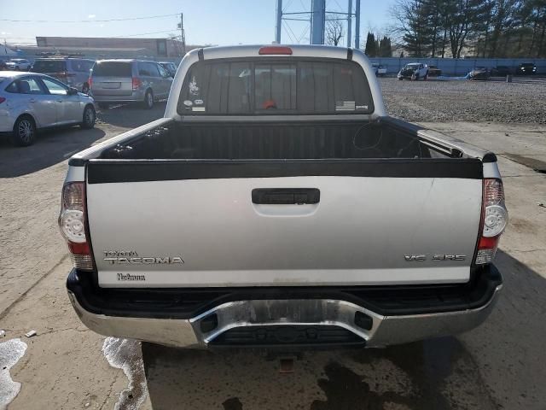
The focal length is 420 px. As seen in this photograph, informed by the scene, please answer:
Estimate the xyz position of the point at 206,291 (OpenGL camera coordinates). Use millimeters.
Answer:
(-340, -445, -2141)

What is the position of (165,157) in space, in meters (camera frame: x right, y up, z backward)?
(-0.87, 0.38, -3.35)

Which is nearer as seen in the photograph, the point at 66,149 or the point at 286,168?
the point at 286,168

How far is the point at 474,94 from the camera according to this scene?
2550 centimetres

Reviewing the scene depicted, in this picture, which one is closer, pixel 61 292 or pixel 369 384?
pixel 369 384

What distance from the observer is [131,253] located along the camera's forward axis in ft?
6.68

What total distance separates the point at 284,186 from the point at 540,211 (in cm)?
538

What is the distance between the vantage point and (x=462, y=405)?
2498 millimetres

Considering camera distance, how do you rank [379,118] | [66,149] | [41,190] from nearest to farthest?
[379,118] → [41,190] → [66,149]

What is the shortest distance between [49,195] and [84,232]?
16.9 feet

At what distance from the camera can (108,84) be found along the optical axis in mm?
15625

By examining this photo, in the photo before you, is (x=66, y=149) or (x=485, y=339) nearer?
(x=485, y=339)

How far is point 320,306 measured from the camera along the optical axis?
6.85 ft

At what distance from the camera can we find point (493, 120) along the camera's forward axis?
15344mm

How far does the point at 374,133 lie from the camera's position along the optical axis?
3.71 m

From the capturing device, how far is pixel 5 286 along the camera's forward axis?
3854mm

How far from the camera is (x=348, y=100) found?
3.78 metres

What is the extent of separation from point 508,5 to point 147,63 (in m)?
65.5

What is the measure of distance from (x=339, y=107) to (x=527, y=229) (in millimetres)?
3201

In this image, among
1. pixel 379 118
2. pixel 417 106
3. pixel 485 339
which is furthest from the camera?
pixel 417 106

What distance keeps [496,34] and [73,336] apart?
77.1m

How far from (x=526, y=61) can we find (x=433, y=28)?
1692cm

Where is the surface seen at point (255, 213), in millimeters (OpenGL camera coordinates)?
(-83, -43, -1979)
